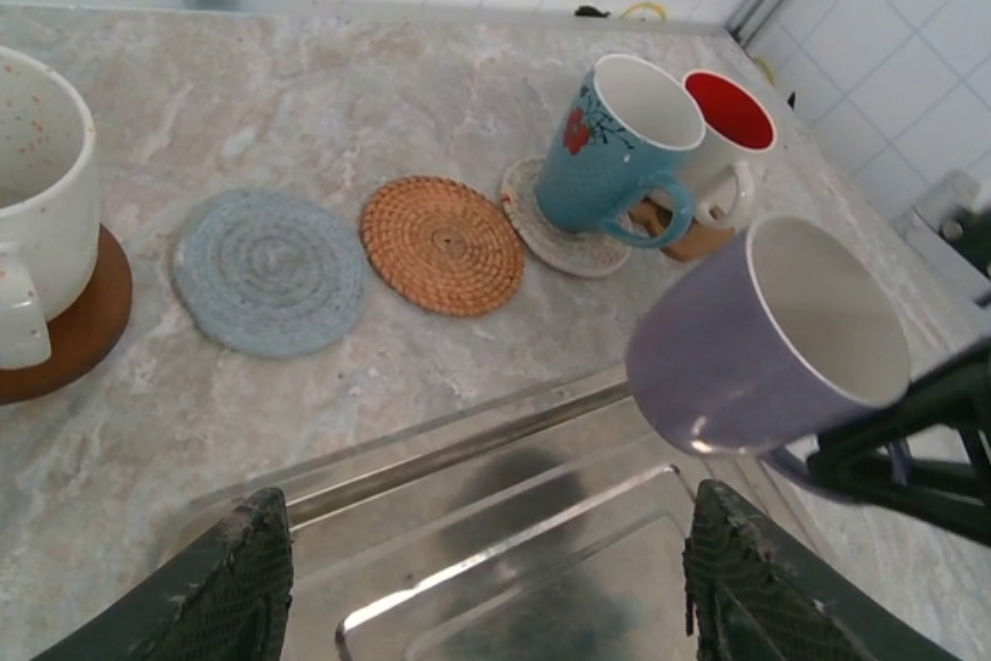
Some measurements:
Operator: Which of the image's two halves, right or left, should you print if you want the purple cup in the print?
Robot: right
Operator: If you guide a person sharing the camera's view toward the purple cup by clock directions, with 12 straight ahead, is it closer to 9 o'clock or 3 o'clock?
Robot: 3 o'clock
